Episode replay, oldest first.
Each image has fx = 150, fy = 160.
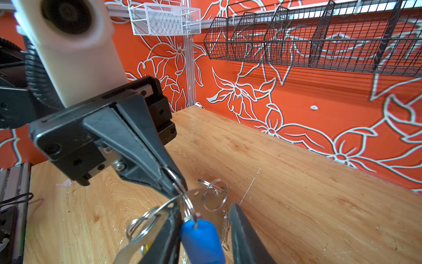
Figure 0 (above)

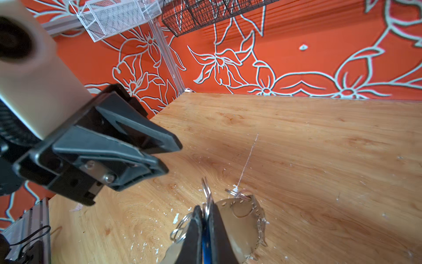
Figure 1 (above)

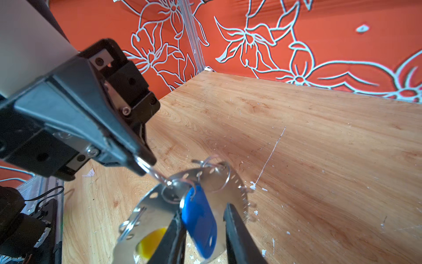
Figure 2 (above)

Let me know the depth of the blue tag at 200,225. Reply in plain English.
Around 8.1 centimeters.
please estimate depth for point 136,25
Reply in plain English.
60.0 centimeters, roughly.
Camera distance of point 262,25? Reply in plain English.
Roughly 49.8 centimeters.
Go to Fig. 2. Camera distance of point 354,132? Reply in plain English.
It's roughly 30.9 centimeters from the lens.
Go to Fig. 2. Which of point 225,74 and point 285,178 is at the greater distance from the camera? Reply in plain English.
Point 225,74.
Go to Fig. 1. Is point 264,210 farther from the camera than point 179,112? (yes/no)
no
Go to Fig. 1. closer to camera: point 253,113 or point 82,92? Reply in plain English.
Point 82,92 is closer to the camera.
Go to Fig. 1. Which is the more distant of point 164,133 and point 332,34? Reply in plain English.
Point 332,34 is the farther one.
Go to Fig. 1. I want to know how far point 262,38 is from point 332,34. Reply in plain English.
approx 18.1 centimeters
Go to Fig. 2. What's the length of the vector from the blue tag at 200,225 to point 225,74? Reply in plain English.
My estimate is 69.5 centimeters.
